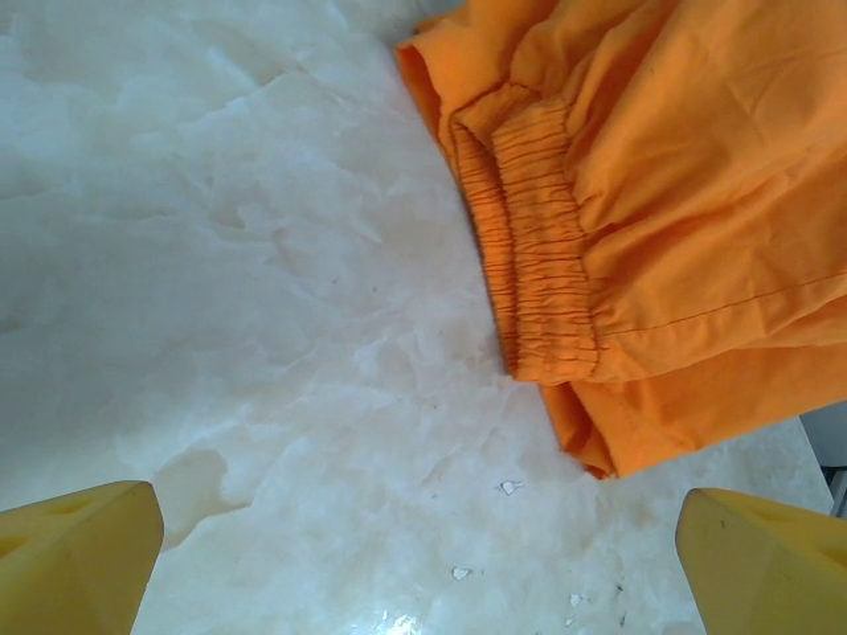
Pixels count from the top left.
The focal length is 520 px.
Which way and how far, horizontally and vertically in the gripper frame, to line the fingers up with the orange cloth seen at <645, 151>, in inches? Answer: right 4.4; up 1.4
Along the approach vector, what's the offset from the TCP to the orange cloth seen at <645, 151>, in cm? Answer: 19.9
